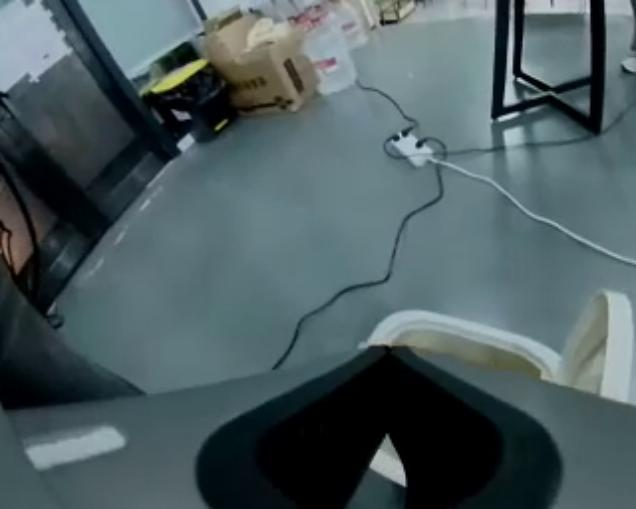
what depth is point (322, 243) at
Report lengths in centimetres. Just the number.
110
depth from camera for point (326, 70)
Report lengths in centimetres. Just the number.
173
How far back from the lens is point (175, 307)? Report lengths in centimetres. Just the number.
127
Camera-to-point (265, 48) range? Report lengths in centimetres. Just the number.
159
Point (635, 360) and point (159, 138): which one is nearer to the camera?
point (635, 360)
